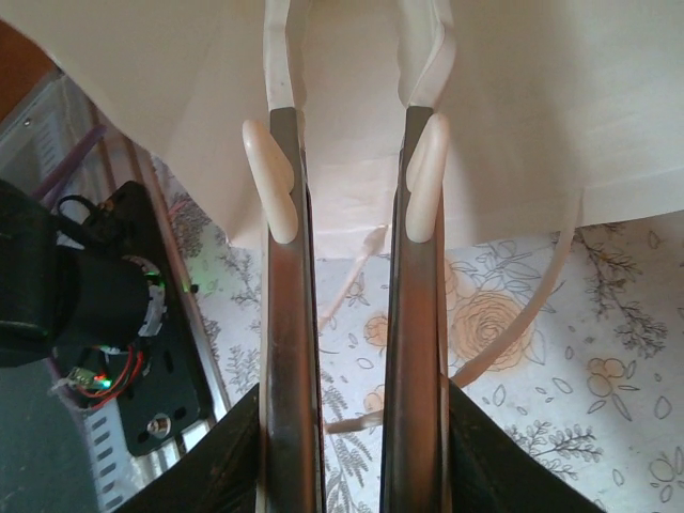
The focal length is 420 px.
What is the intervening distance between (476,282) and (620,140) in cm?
8.9

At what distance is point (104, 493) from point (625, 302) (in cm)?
34.1

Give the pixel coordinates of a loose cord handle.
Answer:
[534, 310]

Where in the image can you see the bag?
(513, 96)

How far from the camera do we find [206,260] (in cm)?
29.5

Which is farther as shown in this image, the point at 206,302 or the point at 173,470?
the point at 206,302

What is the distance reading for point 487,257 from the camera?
0.211m

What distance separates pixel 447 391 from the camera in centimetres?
7.5

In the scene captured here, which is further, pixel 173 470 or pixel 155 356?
pixel 155 356

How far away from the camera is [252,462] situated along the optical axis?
0.242ft

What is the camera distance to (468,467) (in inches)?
2.70

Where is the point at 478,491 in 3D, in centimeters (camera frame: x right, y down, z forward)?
(2.1, 3.7, 6.5)

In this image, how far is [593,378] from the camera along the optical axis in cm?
18.0

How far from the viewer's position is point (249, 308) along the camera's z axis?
270 mm

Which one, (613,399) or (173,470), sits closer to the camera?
(173,470)

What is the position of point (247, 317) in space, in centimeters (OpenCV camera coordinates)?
(-6.2, 3.7, 26.9)

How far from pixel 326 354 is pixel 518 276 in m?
0.112

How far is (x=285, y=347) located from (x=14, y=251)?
0.184 m

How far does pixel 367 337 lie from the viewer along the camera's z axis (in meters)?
0.231
